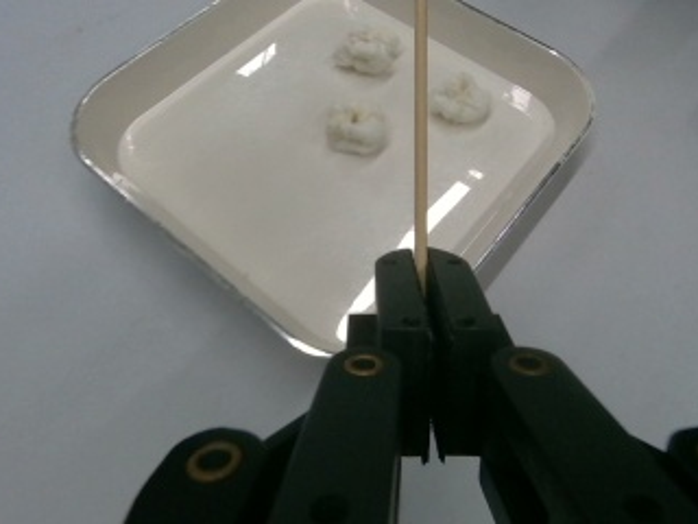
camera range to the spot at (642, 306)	15.4 cm.
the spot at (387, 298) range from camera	8.5 cm.
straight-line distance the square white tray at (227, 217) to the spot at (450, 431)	12.0 cm.
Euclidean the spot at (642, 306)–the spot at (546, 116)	8.3 cm.
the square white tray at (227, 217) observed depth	17.0 cm.
